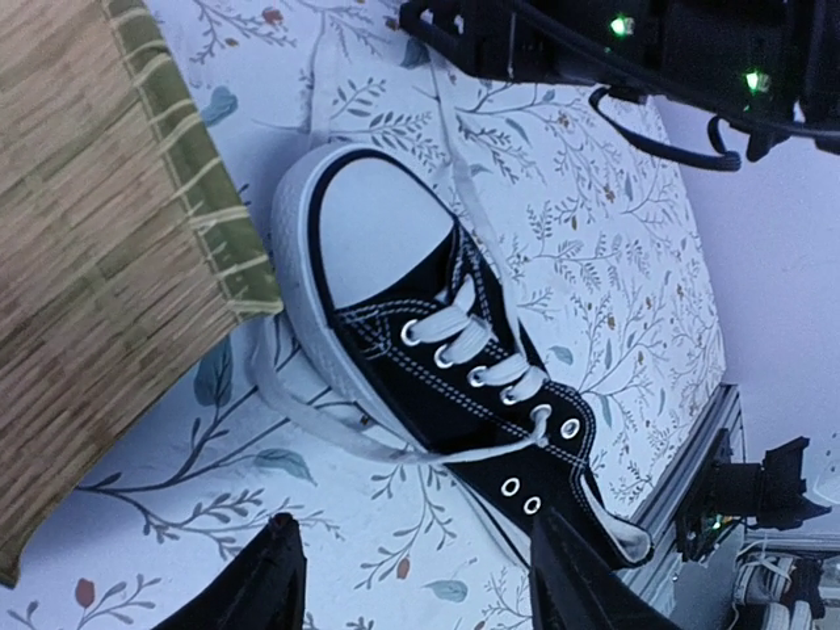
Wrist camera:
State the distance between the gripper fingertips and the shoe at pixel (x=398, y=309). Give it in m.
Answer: approx. 0.077 meters
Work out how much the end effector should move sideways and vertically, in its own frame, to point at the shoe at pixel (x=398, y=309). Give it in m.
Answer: left by 0.006 meters, up by 0.022 meters
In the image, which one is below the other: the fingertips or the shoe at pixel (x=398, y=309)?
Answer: the fingertips
